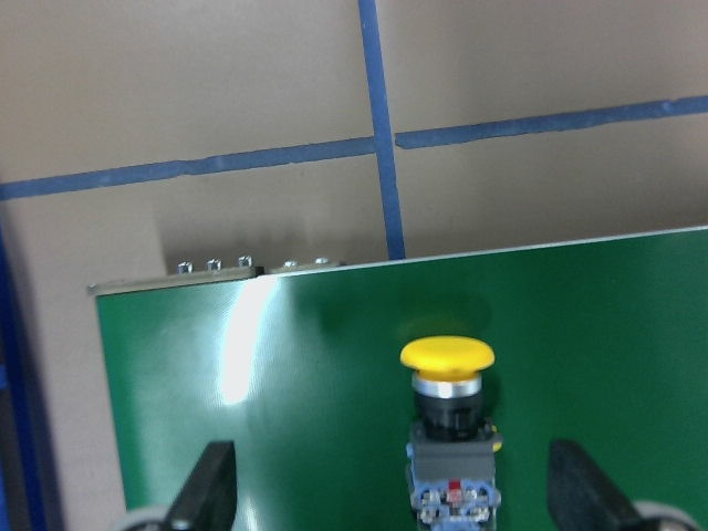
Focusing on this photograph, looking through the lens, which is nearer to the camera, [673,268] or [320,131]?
[673,268]

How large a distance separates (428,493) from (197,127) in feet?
0.773

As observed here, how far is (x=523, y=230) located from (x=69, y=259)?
0.896 feet

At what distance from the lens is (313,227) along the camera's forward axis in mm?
306

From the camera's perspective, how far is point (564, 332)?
238 mm

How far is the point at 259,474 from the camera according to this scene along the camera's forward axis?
0.243 metres

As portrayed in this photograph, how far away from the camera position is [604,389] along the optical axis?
9.41 inches

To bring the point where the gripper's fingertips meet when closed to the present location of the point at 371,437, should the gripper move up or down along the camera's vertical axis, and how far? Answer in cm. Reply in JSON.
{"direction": "down", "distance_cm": 2.3}

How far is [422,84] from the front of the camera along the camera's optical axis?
302 mm

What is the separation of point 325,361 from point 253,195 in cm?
11.9

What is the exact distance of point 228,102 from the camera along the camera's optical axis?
30.4 centimetres

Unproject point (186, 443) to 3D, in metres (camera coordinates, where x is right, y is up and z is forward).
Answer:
(-0.081, -0.083, 0.243)

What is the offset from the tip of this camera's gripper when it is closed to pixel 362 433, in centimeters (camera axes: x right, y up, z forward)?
(-1.0, -2.1, 8.1)

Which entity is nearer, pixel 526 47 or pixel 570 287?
pixel 570 287

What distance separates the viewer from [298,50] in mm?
302

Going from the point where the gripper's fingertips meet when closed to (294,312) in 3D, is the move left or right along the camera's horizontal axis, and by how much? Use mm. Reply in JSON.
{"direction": "left", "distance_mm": 41}

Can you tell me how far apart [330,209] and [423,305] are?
97 millimetres

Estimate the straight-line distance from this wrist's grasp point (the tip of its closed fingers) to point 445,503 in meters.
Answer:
0.081

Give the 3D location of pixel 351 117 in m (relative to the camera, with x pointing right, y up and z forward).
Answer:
(-0.003, 0.089, 0.303)

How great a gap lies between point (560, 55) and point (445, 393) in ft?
0.691

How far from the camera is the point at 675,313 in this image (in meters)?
0.237

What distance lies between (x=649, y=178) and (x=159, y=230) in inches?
11.52

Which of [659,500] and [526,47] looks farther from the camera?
[526,47]

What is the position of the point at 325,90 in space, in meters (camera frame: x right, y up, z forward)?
(-0.018, 0.105, 0.303)

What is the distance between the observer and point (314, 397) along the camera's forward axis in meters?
0.241
